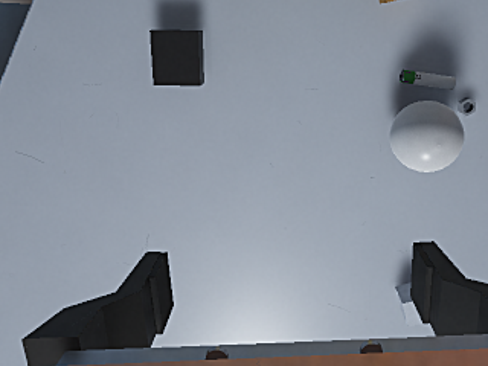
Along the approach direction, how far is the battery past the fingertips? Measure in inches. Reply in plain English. 8.7 inches in the pointing direction.
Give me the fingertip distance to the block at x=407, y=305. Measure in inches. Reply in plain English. Approximately 11.4 inches.
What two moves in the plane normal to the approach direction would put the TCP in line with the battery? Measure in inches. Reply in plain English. You'd go 4.5 inches to the right and 1.4 inches up.
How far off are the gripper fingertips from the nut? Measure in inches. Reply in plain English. It's 10.9 inches.
